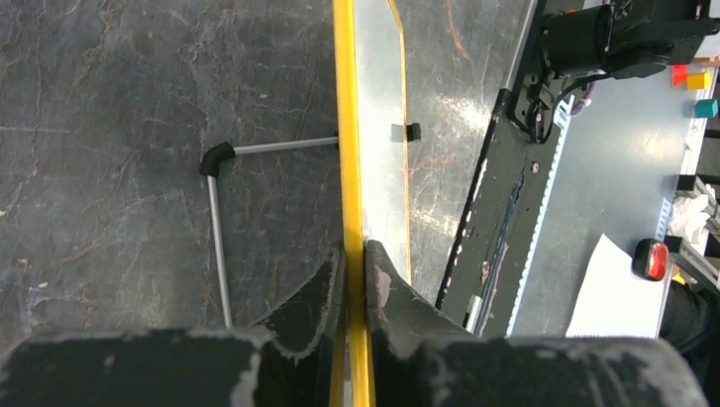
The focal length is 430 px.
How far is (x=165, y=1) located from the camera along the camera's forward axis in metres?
0.244

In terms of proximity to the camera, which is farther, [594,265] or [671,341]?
[671,341]

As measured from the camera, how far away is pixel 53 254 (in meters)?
0.225

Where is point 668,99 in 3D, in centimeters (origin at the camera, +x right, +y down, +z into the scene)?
(50.2, -17.0, 68.8)

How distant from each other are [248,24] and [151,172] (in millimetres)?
113

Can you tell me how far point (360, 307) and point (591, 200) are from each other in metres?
0.529

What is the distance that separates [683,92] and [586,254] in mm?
400

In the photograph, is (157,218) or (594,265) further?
(594,265)

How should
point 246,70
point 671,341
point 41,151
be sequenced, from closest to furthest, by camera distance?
point 41,151, point 246,70, point 671,341

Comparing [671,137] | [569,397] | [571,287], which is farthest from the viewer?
[671,137]

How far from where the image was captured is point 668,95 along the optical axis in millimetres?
690

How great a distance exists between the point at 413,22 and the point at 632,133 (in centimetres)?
44.2

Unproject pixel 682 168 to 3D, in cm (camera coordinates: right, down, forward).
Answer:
(57.6, -6.2, 75.5)

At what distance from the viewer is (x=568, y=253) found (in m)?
0.539

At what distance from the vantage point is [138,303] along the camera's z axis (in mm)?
252

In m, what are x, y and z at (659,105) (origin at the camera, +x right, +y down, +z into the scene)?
(0.473, -0.155, 0.668)

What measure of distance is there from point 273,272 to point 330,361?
0.740 feet

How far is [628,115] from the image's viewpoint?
23.92 inches

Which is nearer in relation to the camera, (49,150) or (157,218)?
(49,150)

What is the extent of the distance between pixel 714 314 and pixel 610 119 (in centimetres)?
66.6

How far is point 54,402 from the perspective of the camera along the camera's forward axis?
32 millimetres

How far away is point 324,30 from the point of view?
0.307 meters

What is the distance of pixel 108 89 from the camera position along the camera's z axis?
23.2 cm
